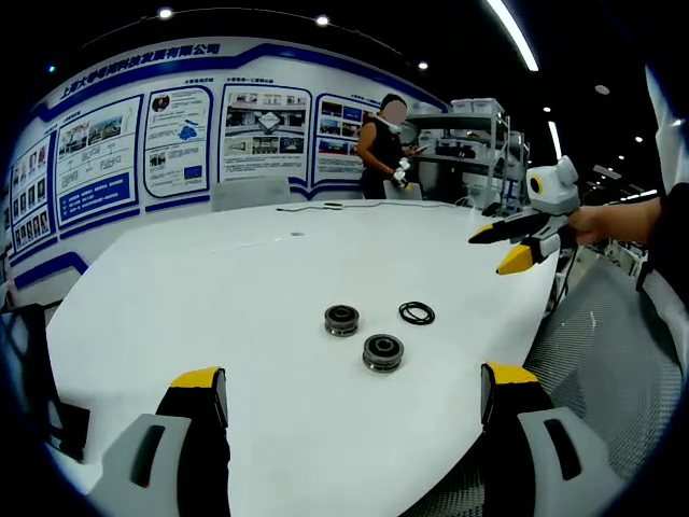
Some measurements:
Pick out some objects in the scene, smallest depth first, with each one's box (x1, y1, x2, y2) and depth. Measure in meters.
1. black metal pulley wheel: [363, 334, 404, 373]; 0.212 m
2. black metal pulley wheel: [325, 305, 358, 337]; 0.259 m
3. black rubber ring: [398, 302, 435, 325]; 0.315 m
4. gray chair: [211, 176, 293, 212]; 0.994 m
5. gray chair: [383, 180, 423, 200]; 1.687 m
6. white storage box: [472, 98, 504, 115]; 1.825 m
7. white storage box: [459, 141, 488, 160]; 2.019 m
8. white storage box: [451, 99, 473, 114]; 2.044 m
9. white storage box: [509, 131, 524, 145]; 2.375 m
10. white storage box: [409, 101, 440, 115]; 2.425 m
11. white storage box: [506, 163, 525, 181]; 2.588 m

